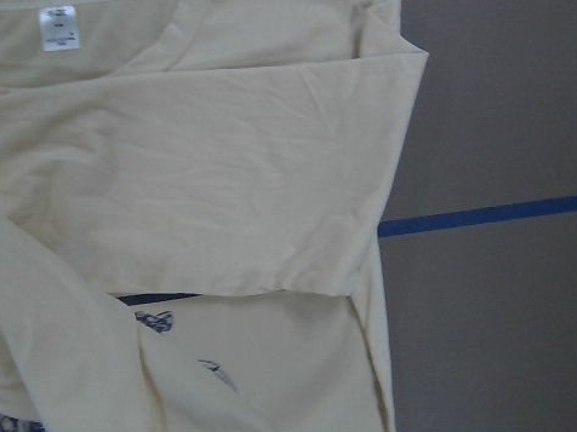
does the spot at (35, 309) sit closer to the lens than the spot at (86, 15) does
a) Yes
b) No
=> a)
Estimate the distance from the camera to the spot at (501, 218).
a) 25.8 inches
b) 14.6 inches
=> b)
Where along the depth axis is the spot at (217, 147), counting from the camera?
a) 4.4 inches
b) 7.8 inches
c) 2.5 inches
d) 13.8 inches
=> d)
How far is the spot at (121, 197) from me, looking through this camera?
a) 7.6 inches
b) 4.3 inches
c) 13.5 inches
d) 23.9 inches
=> c)
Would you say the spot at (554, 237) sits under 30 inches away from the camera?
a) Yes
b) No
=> a)
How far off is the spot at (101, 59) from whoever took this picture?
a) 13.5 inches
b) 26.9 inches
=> a)
